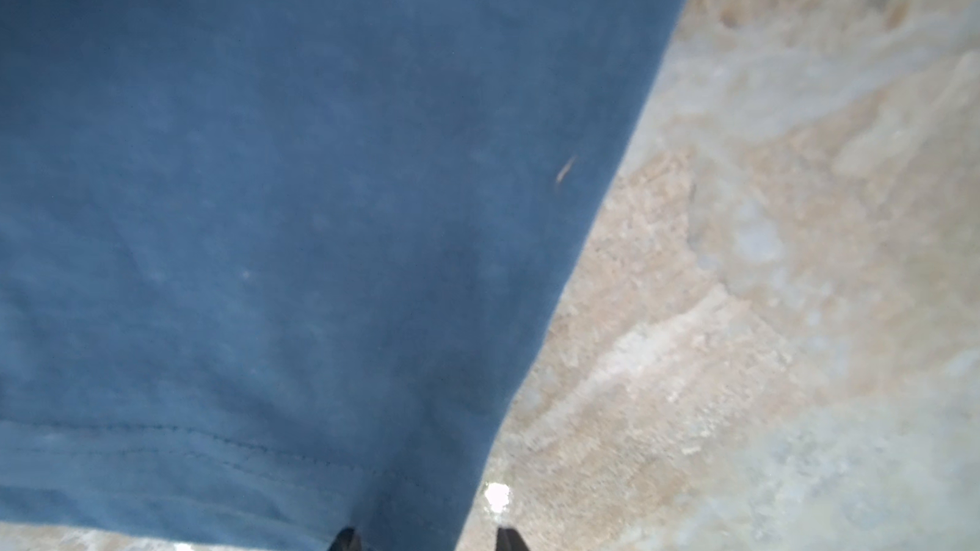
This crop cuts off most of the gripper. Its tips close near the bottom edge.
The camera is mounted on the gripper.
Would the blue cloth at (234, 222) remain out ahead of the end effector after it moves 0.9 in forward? No
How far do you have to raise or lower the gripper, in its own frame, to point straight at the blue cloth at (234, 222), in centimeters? 6.8 cm up
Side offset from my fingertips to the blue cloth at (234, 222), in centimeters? 3.8 cm left
